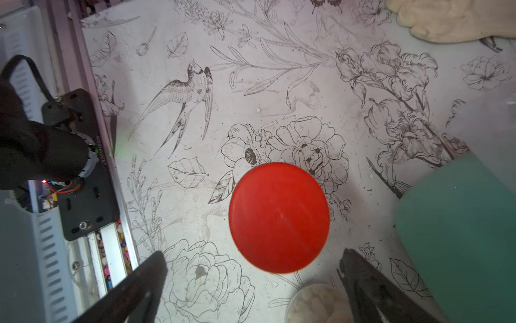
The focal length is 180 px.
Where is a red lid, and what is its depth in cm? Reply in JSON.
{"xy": [278, 205], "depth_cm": 11.4}
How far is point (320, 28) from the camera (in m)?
0.286
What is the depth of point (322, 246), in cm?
11.2
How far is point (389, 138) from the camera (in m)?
0.251
